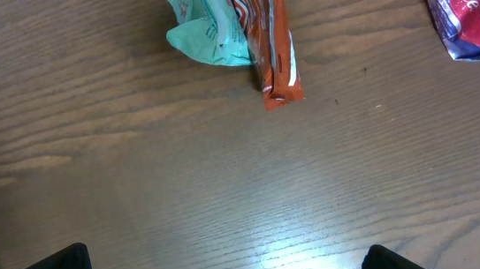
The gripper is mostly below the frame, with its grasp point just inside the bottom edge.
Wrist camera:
wrist frame vert delta from the gripper's centerline to the teal packet at [207, 36]: up by 6 centimeters
the orange bar wrapper at [279, 60] horizontal offset from tool tip: right by 5 centimeters
gripper translation to the purple-and-red packet at [468, 18]: right by 22 centimeters, up by 7 centimeters, forward by 21 centimeters
